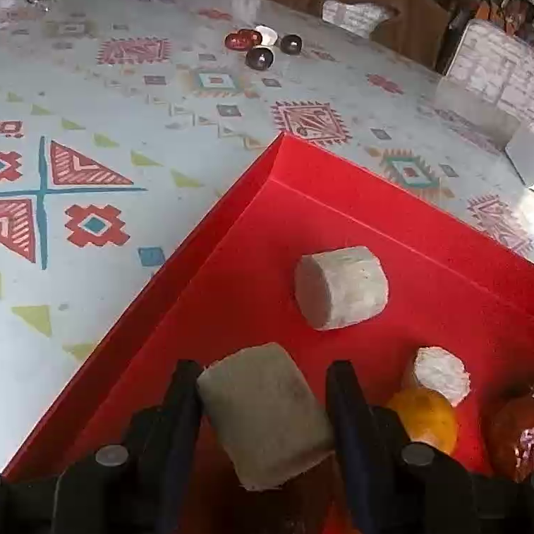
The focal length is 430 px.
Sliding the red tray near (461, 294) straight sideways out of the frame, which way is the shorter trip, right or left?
Right.
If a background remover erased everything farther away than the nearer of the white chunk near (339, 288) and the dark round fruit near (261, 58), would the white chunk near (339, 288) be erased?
No.
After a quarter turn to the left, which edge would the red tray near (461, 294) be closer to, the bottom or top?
Top.
